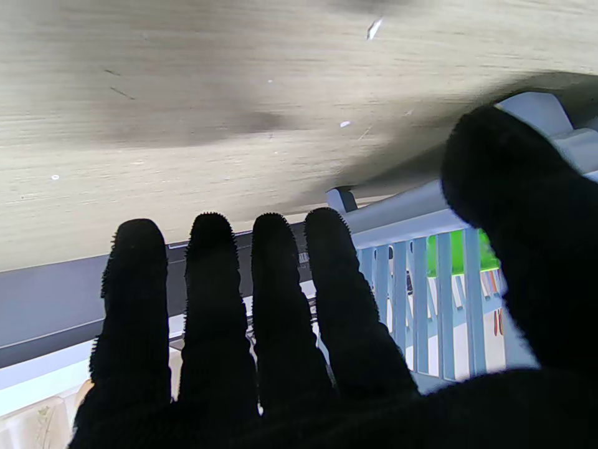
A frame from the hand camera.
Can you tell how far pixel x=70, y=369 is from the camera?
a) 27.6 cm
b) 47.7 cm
b)
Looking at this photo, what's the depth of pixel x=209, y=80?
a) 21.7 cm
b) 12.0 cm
b)
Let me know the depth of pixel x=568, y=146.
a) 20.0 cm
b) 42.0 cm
a)
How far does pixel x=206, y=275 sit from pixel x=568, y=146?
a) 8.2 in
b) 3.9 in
a)
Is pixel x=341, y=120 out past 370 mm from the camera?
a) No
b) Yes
a)
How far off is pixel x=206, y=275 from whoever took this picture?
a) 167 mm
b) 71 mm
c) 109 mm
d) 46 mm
c)
